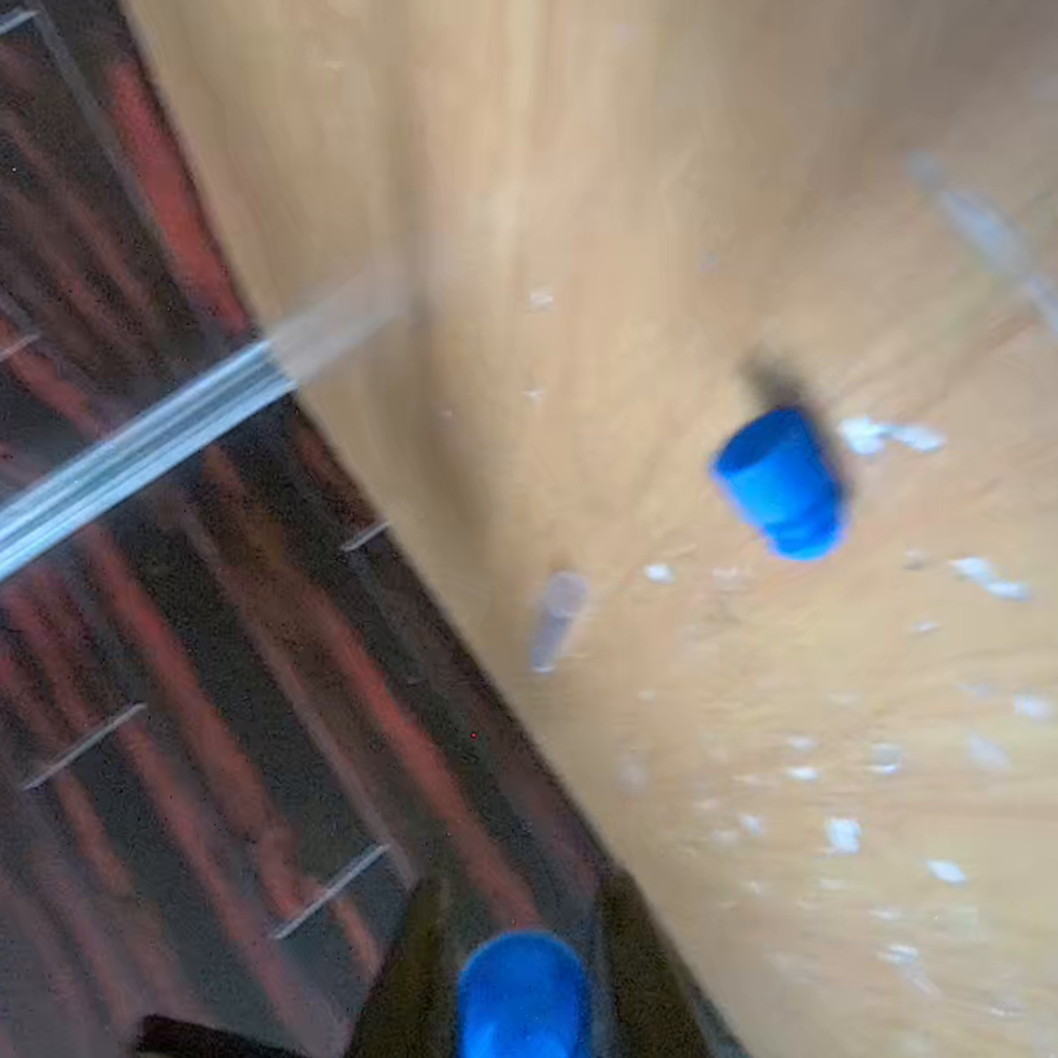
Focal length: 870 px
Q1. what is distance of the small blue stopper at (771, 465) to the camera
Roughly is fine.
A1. roughly 13 cm

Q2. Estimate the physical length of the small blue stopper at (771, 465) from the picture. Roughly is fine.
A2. roughly 2 cm

